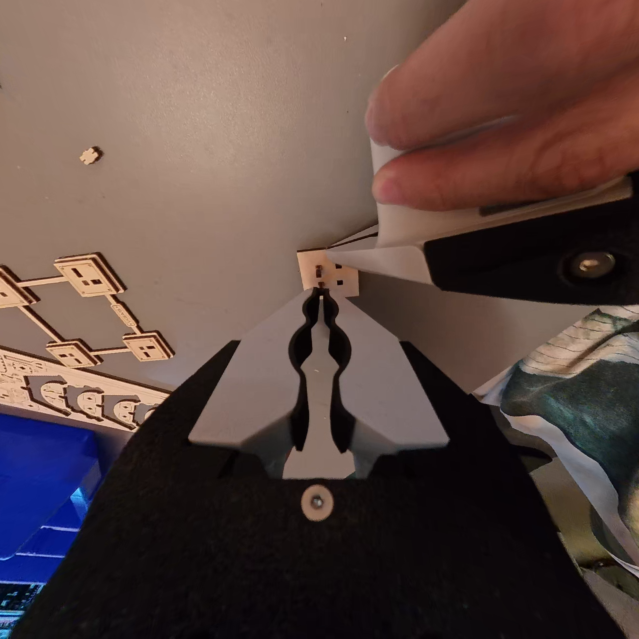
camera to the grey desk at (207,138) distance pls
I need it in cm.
11.1
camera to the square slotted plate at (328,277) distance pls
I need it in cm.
15.1
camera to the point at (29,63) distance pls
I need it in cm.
9.6
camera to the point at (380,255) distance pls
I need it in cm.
9.6
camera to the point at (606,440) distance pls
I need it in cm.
21.3
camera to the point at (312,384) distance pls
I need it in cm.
22.2
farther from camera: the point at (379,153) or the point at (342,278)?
point at (342,278)
